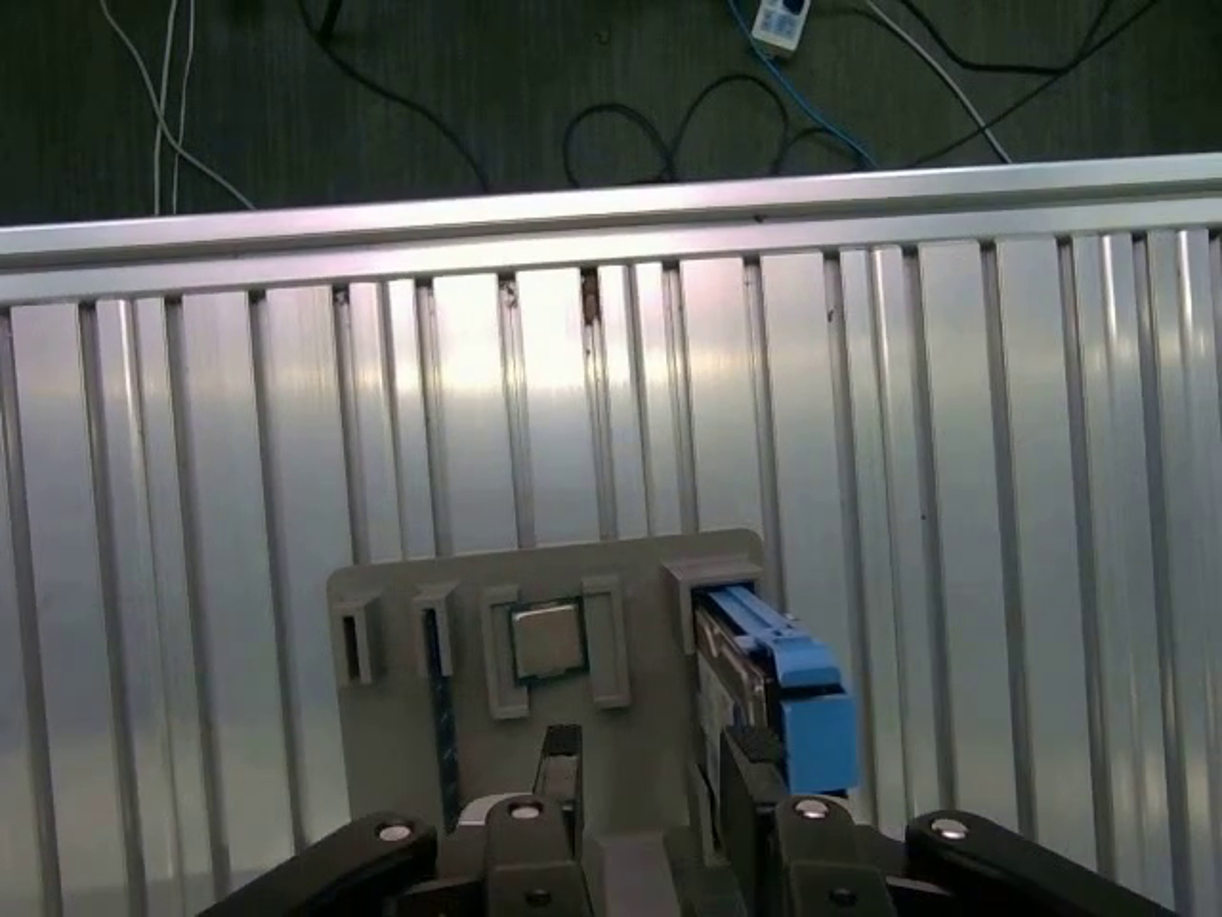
the small square silver processor chip breadth: 31 mm
the small square silver processor chip distance from viewpoint: 351 mm
